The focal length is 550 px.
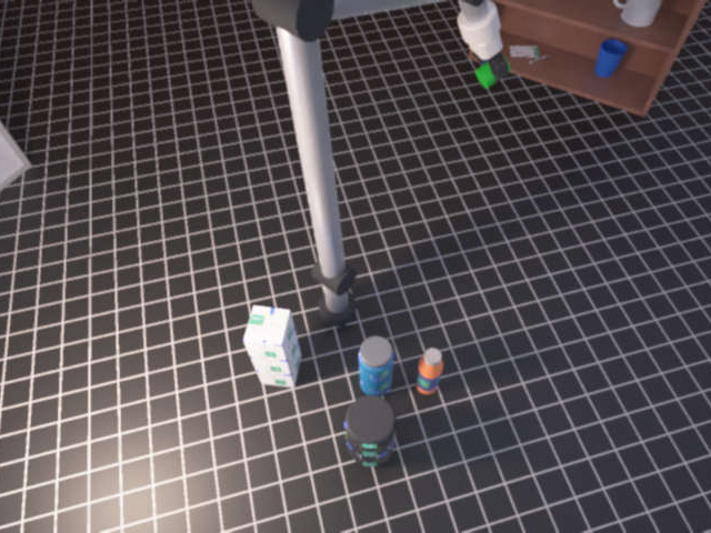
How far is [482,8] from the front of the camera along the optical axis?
3.232ft

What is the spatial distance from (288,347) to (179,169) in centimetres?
68.7

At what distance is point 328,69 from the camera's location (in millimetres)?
1669

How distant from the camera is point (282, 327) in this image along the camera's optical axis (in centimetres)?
96.4

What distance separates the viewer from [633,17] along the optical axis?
1401mm

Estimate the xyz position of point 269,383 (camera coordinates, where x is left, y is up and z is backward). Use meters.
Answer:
(0.173, -0.235, -1.106)

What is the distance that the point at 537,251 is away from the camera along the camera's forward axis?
4.194 ft

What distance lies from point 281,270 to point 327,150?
53.9 cm

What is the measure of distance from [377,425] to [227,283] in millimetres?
519

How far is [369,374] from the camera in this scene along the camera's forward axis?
3.274 feet

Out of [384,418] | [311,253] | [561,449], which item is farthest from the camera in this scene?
[311,253]

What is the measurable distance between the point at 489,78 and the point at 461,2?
0.618 feet

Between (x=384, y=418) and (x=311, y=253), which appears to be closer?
(x=384, y=418)

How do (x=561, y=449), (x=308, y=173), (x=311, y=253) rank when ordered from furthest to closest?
(x=311, y=253)
(x=561, y=449)
(x=308, y=173)

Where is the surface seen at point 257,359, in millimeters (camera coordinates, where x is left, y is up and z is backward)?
(180, -170, -1010)

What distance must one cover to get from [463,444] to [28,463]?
81.2 cm

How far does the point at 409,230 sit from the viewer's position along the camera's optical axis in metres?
1.321

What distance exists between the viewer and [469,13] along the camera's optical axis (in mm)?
992

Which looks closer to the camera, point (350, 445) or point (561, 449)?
point (350, 445)

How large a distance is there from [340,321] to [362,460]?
29.3 centimetres

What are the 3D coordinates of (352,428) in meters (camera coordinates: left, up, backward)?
(0.005, -0.268, -0.910)

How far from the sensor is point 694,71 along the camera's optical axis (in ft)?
5.364
